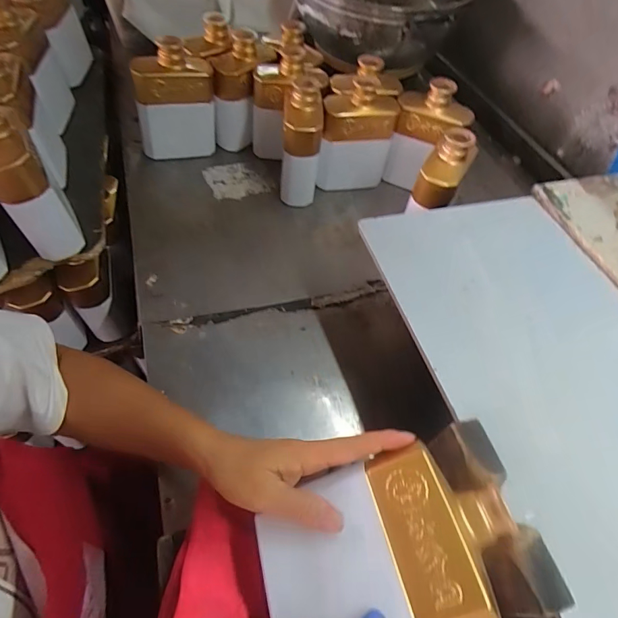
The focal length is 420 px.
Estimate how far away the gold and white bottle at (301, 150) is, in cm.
63.9
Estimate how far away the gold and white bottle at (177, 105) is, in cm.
68.6
